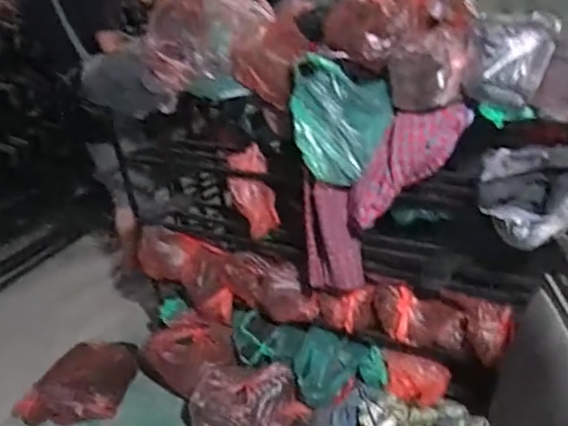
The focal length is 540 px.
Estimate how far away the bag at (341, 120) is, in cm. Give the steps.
Opposite edges: (337, 59), (337, 187)
Actual span: about 30.6 cm
Span in pixels = 187 - 59 = 128 px
Depth = focal length * actual span / span in pixels = 540 * 30.6 / 128 = 129.1 cm
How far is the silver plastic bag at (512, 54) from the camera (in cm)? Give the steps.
Opposite edges: (472, 48), (555, 48)
Actual span: about 17.0 cm
Span in pixels = 555 - 472 = 83 px
Depth = focal length * actual span / span in pixels = 540 * 17.0 / 83 = 110.6 cm
